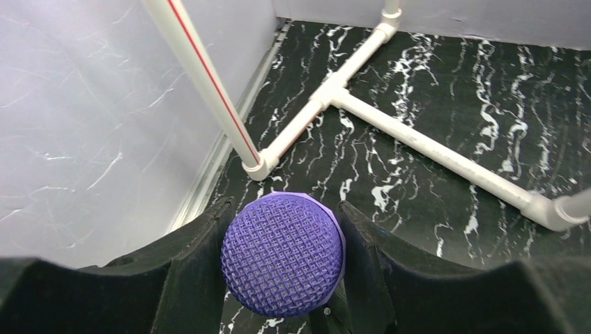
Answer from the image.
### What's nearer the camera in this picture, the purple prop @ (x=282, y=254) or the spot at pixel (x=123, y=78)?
The purple prop @ (x=282, y=254).

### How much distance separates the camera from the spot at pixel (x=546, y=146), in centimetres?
About 43.9cm.

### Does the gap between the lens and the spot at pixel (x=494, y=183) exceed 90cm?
Nope.

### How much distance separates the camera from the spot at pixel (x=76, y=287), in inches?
About 1.7in.

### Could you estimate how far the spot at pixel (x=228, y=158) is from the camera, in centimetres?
About 52.7cm.

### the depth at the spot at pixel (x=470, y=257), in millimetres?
About 391mm.

